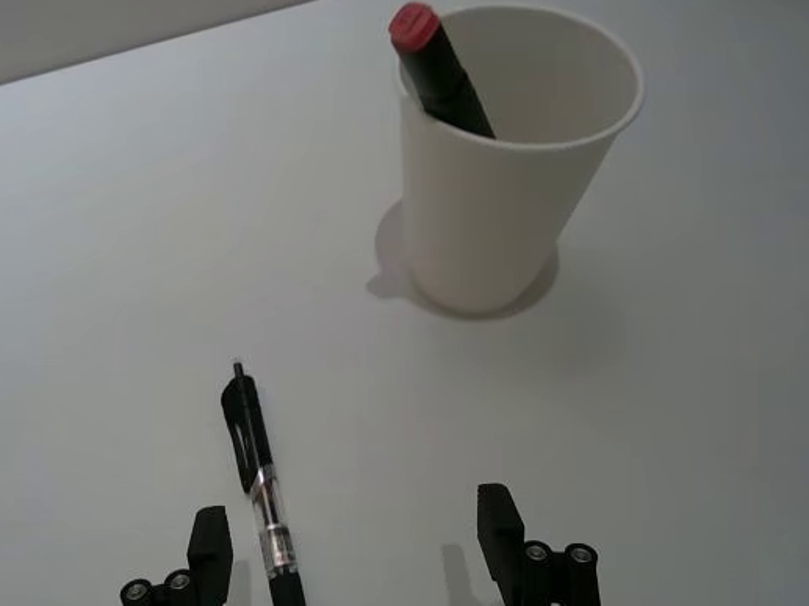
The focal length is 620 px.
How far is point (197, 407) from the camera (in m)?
0.315
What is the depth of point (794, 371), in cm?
33.9
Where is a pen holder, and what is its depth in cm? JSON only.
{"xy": [509, 177], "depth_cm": 23.7}
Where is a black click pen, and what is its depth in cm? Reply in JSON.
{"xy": [255, 483], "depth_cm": 28.7}
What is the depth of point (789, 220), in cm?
39.3
